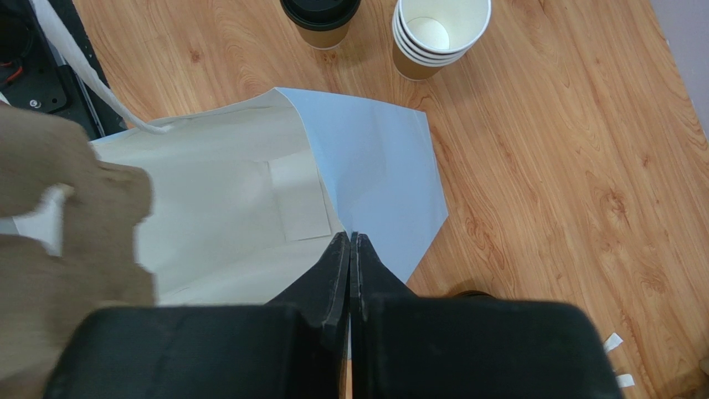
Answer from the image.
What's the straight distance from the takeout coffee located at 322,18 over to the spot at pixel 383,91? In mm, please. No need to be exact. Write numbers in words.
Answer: one hundred thirty-one millimetres
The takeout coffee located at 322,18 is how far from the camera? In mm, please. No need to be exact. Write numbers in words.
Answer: three hundred sixty-seven millimetres
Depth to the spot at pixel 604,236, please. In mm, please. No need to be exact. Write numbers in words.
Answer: four hundred seventy-six millimetres
